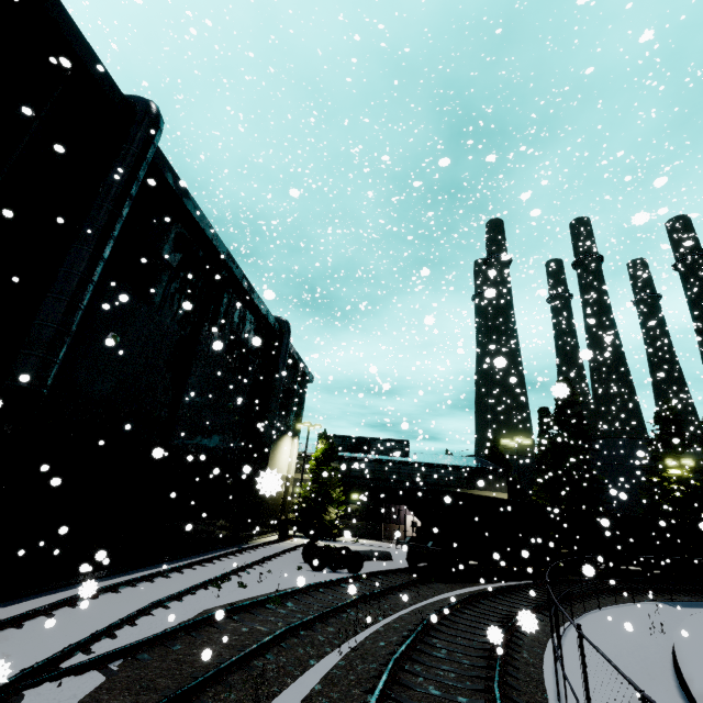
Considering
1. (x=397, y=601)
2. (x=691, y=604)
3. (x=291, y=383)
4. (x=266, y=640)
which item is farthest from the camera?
(x=291, y=383)

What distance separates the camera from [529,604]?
14805mm

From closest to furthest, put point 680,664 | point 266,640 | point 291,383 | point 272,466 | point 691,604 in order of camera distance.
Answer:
point 266,640 → point 680,664 → point 691,604 → point 272,466 → point 291,383

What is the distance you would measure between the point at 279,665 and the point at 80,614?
17.7ft

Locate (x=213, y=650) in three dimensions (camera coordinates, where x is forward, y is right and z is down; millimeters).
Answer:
(7793, -3056, 6636)

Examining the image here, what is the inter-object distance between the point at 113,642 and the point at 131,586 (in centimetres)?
488

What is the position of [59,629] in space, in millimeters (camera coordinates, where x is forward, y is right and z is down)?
(7805, -6475, 6183)

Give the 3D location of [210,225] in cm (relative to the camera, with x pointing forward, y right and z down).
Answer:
(1798, -722, -644)

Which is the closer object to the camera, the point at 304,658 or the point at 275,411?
the point at 304,658

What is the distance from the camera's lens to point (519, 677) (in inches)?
318

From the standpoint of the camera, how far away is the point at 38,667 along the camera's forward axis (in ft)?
19.5

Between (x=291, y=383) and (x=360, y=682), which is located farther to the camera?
(x=291, y=383)

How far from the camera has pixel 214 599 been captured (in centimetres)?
1158

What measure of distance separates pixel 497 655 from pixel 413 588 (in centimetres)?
735

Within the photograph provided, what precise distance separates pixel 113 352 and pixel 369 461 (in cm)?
2880

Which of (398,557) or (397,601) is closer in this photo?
(397,601)

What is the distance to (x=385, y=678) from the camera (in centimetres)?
681

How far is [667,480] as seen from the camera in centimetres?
3478

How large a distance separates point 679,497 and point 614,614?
2976cm

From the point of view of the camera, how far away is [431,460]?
3862 cm

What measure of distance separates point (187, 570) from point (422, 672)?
1116cm

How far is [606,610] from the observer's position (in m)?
16.0

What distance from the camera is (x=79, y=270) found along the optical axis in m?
10.0
